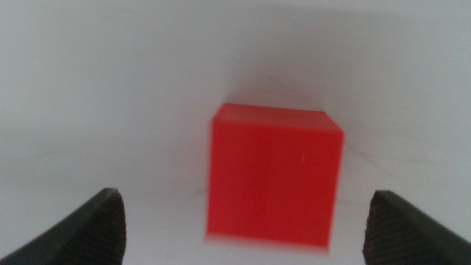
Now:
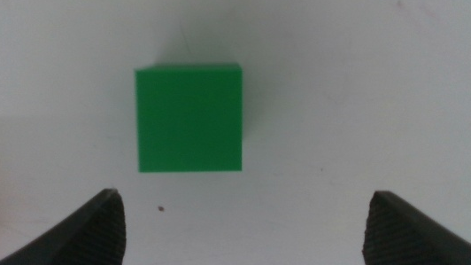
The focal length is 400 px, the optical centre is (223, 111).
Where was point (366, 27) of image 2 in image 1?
out of view
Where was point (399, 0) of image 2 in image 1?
out of view
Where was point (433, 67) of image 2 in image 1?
out of view
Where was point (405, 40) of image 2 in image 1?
out of view
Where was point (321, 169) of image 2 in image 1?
out of view
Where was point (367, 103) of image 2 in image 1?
out of view
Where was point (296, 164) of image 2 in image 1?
out of view
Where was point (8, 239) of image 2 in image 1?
[367, 184]
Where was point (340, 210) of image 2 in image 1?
out of view
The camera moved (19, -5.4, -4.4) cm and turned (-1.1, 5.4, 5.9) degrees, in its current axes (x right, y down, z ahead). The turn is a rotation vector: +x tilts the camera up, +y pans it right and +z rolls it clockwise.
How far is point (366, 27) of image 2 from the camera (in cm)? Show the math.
Same point in image 1: out of view, so can't triangulate
Estimated depth ≈ 23.5 cm
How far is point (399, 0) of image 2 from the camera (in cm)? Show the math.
Same point in image 1: out of view, so can't triangulate
Estimated depth ≈ 23.3 cm
